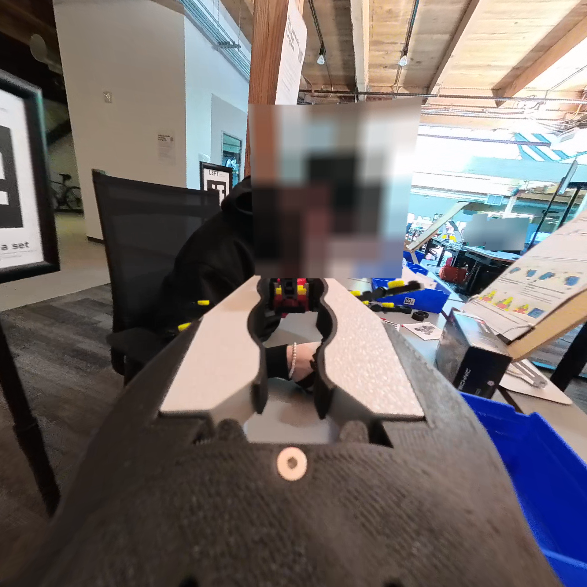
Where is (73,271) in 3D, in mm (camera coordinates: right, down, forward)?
(-2546, -260, 2846)

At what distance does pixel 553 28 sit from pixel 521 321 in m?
4.818

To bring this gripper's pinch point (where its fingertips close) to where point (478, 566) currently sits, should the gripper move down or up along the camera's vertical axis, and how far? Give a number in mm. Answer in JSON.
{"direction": "down", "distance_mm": 57}

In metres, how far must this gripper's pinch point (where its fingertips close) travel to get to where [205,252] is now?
0.410

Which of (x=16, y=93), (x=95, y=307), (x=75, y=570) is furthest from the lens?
(x=95, y=307)

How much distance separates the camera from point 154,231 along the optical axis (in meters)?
0.794

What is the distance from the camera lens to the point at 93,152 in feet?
11.886

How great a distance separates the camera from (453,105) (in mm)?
4579

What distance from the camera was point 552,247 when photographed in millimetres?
677

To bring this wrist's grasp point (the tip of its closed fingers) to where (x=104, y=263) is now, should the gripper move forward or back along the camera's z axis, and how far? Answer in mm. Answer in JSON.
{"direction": "forward", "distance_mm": 3102}

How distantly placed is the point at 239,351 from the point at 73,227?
251.01 inches

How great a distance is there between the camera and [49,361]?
1473 millimetres

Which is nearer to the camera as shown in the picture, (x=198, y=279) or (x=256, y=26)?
(x=198, y=279)

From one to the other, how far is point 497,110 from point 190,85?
202.65 inches

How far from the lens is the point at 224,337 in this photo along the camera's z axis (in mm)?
86

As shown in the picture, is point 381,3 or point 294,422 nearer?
point 294,422

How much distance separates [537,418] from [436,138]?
6.034 meters

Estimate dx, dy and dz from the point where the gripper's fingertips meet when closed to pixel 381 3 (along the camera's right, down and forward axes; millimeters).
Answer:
(1064, -3493, 2830)

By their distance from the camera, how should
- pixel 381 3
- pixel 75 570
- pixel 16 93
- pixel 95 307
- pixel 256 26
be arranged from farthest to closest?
pixel 381 3, pixel 95 307, pixel 256 26, pixel 16 93, pixel 75 570

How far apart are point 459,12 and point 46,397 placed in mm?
5319

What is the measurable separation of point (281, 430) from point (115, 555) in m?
0.415

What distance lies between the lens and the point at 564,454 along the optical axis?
330 mm

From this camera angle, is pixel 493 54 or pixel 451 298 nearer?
pixel 451 298

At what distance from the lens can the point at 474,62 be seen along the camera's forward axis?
379.4cm

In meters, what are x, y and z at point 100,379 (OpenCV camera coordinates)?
(-1.093, 0.486, 1.396)

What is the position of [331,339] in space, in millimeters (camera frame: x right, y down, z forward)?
(13, 16, 86)

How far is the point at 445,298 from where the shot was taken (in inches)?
39.70
